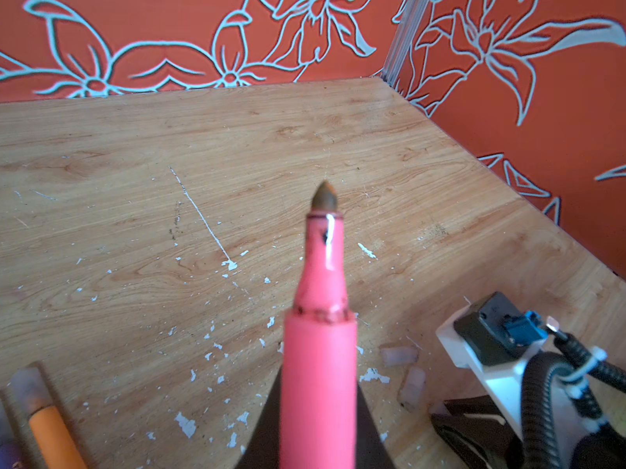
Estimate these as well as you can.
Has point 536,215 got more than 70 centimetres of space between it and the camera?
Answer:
No.
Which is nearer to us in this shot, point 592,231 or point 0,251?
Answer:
Point 0,251.
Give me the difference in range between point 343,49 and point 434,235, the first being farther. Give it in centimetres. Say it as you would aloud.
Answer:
Twenty-three centimetres.
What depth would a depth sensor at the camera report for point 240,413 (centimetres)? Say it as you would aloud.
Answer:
Twenty-three centimetres.
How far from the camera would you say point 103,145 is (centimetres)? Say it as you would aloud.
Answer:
Thirty-six centimetres.
